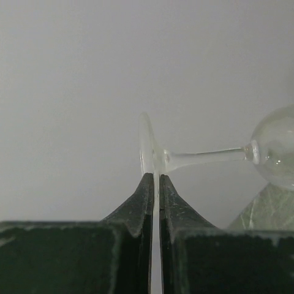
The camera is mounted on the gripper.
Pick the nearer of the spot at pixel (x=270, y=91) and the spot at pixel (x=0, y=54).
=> the spot at pixel (x=0, y=54)
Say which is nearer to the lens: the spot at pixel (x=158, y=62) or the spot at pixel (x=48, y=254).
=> the spot at pixel (x=48, y=254)
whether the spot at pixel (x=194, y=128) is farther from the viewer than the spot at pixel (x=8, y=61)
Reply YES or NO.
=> YES
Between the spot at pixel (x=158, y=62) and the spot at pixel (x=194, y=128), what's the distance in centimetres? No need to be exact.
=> 15 cm
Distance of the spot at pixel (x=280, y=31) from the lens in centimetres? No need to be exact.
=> 34 cm
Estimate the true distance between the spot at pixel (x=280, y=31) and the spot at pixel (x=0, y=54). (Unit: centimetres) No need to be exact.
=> 40 cm
